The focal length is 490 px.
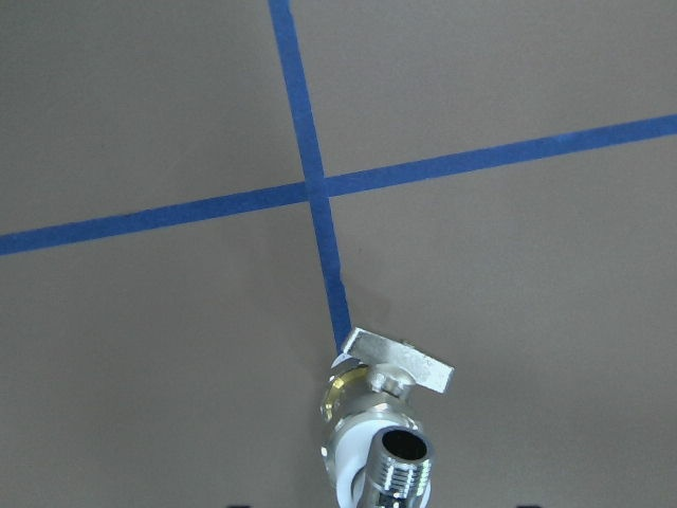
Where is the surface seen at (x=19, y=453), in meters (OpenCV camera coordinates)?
(-0.173, 0.109, 0.263)

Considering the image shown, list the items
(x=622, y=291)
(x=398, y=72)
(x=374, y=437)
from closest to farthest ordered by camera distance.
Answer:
(x=374, y=437), (x=398, y=72), (x=622, y=291)

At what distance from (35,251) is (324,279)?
0.145 meters

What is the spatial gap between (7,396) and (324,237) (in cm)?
18.8

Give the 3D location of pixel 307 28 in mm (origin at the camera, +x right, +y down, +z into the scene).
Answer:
(-15, -106, 230)

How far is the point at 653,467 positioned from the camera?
27.7 centimetres

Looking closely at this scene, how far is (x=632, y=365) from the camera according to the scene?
0.266 metres

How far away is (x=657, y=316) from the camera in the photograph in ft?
0.857

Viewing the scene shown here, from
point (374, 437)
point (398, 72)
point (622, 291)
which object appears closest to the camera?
point (374, 437)

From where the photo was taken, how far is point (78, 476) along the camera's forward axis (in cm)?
26.6

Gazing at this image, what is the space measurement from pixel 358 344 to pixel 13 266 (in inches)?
7.06

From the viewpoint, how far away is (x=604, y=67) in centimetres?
23.7

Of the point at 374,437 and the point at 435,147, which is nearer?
the point at 374,437

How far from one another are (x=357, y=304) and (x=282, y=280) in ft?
0.132

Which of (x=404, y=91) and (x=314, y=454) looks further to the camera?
(x=314, y=454)

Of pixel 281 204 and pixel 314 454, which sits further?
pixel 314 454

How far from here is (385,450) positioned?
0.529 feet

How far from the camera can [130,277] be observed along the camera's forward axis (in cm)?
24.8

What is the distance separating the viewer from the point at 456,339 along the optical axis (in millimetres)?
260

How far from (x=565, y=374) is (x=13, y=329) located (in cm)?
29.3

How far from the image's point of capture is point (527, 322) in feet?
0.851

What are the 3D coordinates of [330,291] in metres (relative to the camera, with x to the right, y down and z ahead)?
(-0.004, 0.020, 0.253)

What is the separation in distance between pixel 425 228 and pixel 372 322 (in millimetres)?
56
